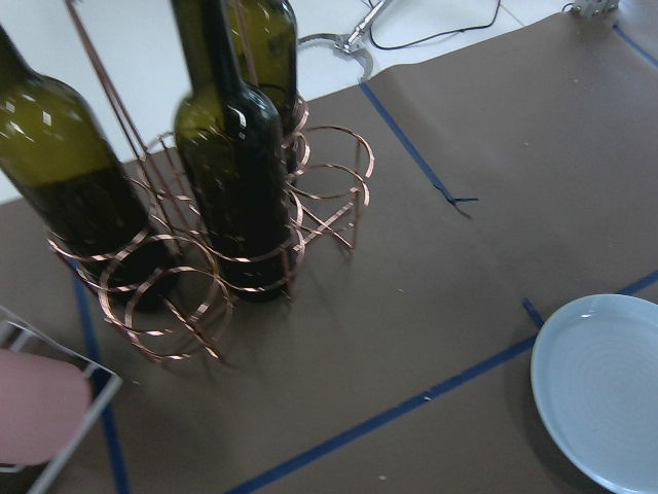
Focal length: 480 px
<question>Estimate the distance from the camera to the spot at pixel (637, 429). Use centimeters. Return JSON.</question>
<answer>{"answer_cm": 42.2}</answer>
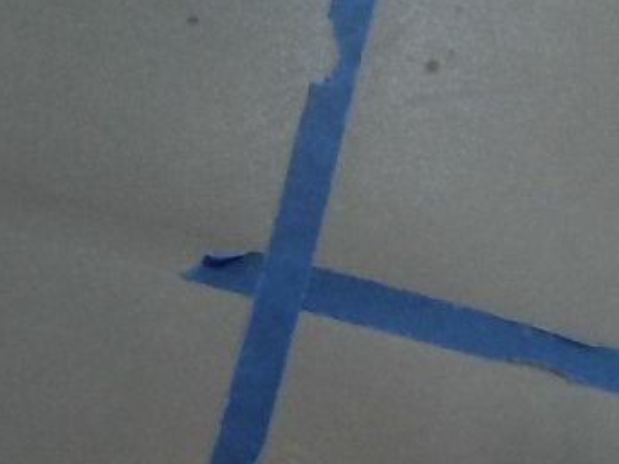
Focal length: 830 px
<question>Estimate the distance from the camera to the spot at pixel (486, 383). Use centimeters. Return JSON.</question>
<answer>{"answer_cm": 17.6}</answer>
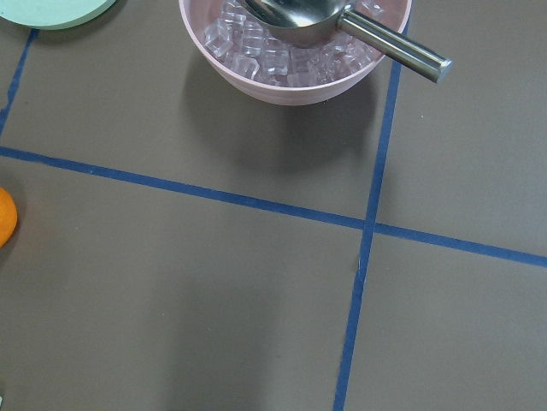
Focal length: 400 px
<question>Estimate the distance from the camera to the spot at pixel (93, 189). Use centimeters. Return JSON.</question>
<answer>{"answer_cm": 40.3}</answer>
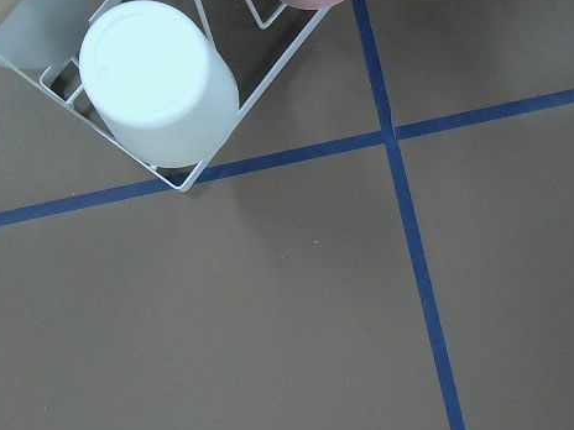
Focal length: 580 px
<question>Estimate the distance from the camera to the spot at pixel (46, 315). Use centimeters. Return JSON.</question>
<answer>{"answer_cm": 41.5}</answer>
